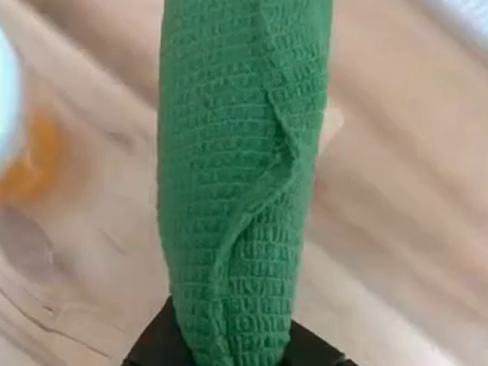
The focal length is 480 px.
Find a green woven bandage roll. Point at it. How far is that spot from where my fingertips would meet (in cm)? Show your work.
Where the fingertips would meet: at (228, 317), depth: about 10.9 cm
Green woven bandage roll: at (240, 189), depth: about 8.1 cm
Ahead = object depth - fingertip depth = 8.1 - 10.9 = -2.8 cm
Right of the fingertips: about -0.1 cm
Down from the fingertips: about -2.6 cm
Distance = sqrt(ahead^2 + right^2 + down^2) = sqrt((-2.8)^2 + (-0.1)^2 + (-2.6)^2) = 3.8 cm
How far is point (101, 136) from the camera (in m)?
0.17
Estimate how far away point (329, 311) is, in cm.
17.5
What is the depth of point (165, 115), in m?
0.09
